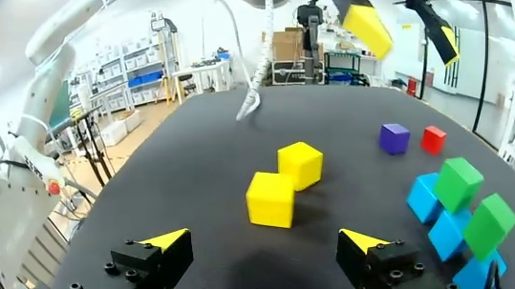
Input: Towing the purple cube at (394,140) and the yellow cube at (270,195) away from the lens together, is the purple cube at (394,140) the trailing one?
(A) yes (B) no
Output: B
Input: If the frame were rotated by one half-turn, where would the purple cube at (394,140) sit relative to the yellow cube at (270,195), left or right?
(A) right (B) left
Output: B
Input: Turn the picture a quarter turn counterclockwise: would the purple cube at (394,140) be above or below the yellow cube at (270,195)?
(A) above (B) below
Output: A
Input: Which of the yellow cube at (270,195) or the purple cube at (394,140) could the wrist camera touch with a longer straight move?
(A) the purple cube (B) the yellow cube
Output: A
